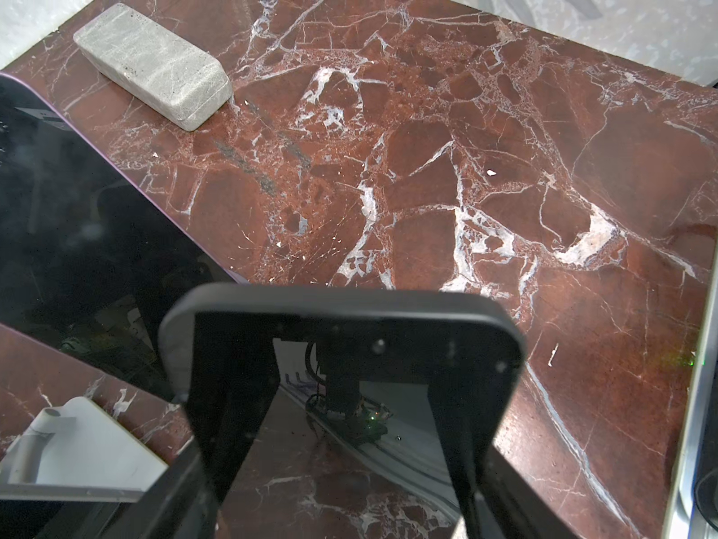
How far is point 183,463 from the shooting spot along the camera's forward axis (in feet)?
0.24

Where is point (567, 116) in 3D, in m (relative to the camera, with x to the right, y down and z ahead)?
(0.202, -0.140, 0.304)

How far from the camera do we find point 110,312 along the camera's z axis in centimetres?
13.2

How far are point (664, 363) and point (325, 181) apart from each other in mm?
287

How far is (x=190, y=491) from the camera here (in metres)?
0.07

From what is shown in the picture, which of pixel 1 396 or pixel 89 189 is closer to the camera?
pixel 89 189

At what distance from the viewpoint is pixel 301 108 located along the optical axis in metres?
0.30

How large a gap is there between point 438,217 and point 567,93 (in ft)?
0.64

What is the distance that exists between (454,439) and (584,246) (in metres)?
0.24

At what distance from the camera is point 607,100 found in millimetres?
311

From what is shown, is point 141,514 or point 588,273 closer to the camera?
point 141,514

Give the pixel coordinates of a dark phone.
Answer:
(349, 327)

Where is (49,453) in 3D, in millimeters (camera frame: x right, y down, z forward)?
(-203, 113, 186)

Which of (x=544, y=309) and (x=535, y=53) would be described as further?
(x=535, y=53)

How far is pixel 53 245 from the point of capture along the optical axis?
0.372 feet

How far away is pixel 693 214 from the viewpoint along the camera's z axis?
26.7cm

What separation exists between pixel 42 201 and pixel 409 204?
0.23m

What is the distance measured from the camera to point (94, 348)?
5.15 inches
